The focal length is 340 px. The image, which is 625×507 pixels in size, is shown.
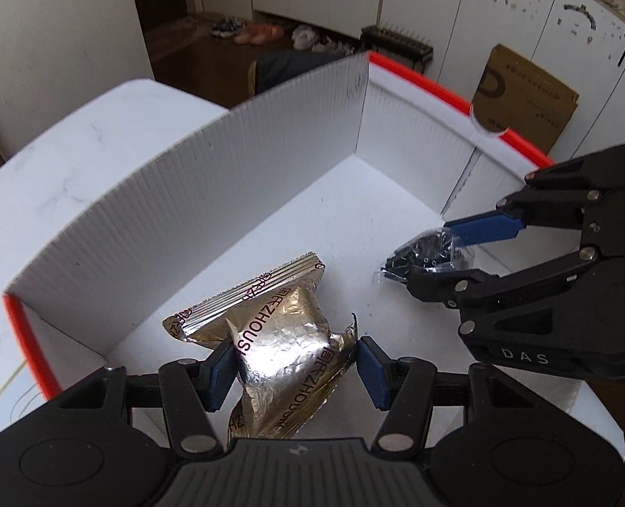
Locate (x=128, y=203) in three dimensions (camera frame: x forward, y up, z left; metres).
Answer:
(0.150, 0.026, 0.092)

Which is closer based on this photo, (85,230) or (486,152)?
(85,230)

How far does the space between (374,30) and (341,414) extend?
1.804m

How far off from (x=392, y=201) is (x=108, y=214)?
220 millimetres

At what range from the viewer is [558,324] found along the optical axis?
0.089m

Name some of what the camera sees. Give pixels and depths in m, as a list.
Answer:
- white marble counter (77, 154): 0.304 m
- crinkled gold foil snack packet (283, 324): 0.144 m

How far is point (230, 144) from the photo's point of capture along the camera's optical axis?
183mm

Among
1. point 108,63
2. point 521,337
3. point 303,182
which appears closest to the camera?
point 521,337

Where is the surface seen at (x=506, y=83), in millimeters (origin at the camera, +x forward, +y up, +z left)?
(1170, 754, -862)

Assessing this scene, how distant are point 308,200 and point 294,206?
13 mm

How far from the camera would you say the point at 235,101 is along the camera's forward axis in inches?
62.52

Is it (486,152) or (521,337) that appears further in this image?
(486,152)

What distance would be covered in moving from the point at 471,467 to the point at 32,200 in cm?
41.1

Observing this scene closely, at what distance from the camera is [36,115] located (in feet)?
2.348

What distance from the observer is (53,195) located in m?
0.273

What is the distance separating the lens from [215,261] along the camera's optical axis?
9.50 inches

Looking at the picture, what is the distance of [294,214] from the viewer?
0.876 ft

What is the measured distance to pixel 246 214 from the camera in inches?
9.41
